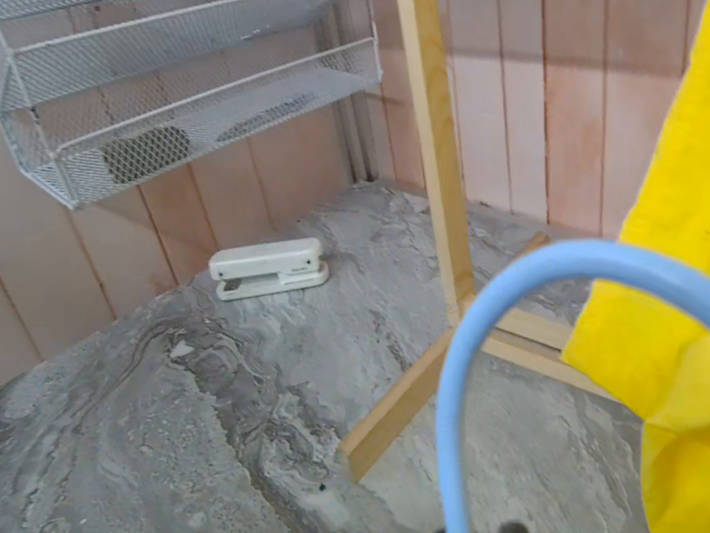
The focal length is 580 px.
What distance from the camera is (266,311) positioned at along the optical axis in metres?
0.578

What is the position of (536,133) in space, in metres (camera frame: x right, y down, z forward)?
(0.193, -0.133, 0.589)

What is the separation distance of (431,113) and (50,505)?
1.134ft

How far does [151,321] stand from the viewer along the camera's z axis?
610 millimetres

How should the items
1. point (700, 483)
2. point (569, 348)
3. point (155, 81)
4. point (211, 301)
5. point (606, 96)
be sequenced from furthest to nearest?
point (211, 301) > point (155, 81) > point (606, 96) > point (569, 348) > point (700, 483)

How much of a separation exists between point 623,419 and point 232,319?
14.20 inches

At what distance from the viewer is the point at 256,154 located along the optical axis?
0.717 metres

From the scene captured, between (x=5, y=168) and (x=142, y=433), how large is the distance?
0.264 meters

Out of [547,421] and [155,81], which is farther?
[155,81]

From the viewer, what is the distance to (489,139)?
2.124 ft

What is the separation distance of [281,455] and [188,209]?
0.341m

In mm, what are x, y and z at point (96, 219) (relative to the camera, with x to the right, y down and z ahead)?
(-241, -46, 639)

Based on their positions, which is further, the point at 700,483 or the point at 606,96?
the point at 606,96

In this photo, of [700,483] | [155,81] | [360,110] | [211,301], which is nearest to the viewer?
[700,483]

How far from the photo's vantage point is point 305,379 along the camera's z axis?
0.484 m

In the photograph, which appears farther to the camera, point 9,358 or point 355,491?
point 9,358

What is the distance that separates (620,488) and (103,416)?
0.387 m

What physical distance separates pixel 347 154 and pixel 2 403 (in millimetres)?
431

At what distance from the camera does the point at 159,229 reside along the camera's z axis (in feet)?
2.217

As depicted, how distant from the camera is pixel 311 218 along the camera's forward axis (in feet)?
2.350

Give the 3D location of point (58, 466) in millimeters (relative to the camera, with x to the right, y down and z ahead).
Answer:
(-199, 129, 476)

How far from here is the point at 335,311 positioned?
552mm

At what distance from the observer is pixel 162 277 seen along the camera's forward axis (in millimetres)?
691
